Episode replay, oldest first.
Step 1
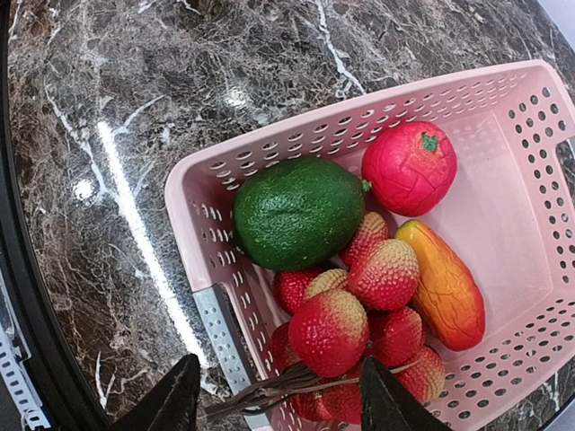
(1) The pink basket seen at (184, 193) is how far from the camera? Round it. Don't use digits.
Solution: fifteen centimetres
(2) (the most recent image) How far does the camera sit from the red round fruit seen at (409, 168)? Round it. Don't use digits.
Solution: seventeen centimetres
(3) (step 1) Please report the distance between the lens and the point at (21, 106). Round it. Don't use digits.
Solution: twenty-four centimetres
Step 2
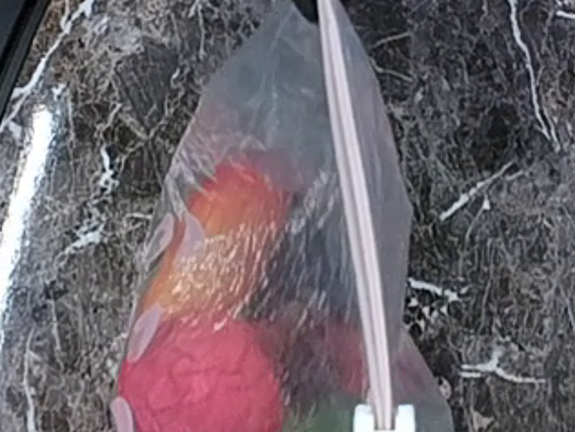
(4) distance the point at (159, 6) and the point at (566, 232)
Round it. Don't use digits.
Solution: thirty-seven centimetres
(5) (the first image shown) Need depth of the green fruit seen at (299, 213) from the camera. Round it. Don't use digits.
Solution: sixteen centimetres
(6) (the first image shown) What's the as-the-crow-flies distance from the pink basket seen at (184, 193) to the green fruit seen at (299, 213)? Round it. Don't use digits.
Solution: six centimetres
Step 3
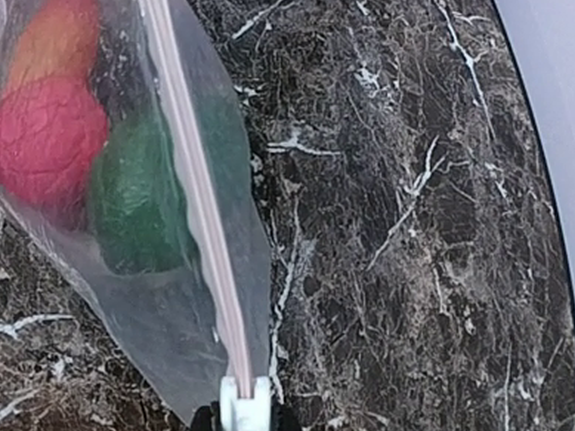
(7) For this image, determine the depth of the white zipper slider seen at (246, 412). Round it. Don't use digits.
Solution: nine centimetres
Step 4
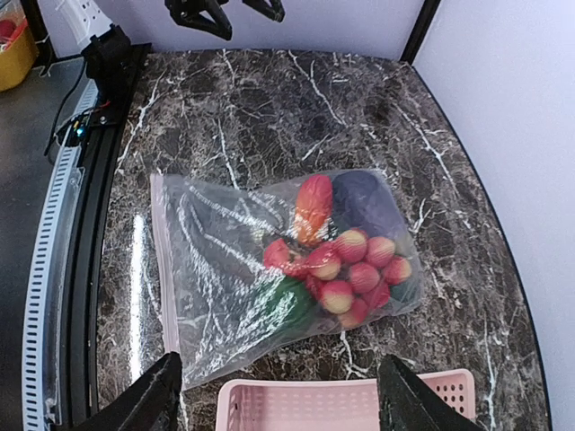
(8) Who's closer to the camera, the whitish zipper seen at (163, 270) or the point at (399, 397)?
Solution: the point at (399, 397)
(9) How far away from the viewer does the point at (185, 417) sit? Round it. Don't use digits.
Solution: thirty-one centimetres
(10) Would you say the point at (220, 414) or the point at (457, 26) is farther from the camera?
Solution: the point at (457, 26)
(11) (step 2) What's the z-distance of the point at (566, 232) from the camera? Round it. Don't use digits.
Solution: forty-six centimetres
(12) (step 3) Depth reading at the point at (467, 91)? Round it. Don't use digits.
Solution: fifty-five centimetres
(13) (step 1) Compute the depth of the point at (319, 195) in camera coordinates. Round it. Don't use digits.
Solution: sixteen centimetres
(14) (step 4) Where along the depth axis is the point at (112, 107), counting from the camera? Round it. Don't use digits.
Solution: fifty-two centimetres
